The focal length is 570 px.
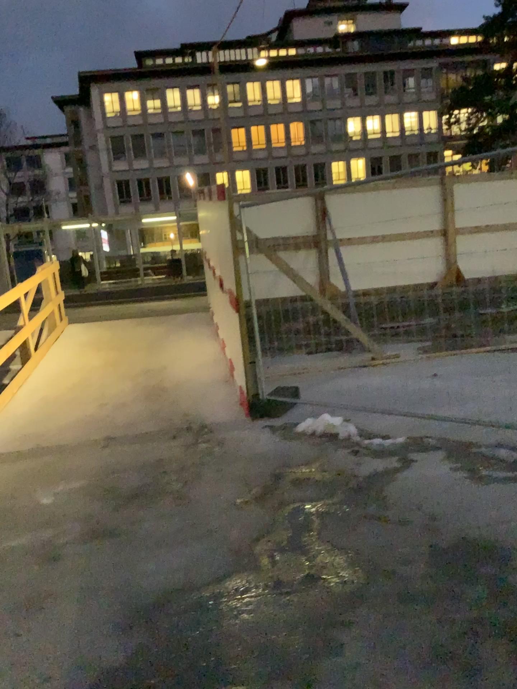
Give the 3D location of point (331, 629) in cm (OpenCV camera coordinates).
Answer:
(29, 116, 226)

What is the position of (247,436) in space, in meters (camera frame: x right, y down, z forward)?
(-0.08, 0.83, 4.75)

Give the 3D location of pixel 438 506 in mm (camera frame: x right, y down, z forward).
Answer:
(1016, 946, 3188)

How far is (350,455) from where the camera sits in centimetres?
413

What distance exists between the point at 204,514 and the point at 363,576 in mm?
1146

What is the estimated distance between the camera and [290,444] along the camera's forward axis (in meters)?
4.49

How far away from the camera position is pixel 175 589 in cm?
266

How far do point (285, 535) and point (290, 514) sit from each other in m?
0.26

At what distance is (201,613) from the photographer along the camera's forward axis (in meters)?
2.46

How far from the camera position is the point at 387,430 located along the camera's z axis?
4.50 m

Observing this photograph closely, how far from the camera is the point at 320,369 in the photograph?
4973 millimetres

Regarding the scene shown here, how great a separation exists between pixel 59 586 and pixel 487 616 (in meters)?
1.93

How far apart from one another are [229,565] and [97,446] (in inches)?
93.8

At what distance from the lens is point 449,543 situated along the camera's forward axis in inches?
110

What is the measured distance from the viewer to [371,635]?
2203 millimetres

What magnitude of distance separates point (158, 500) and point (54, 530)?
25.5 inches

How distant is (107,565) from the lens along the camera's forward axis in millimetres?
2916
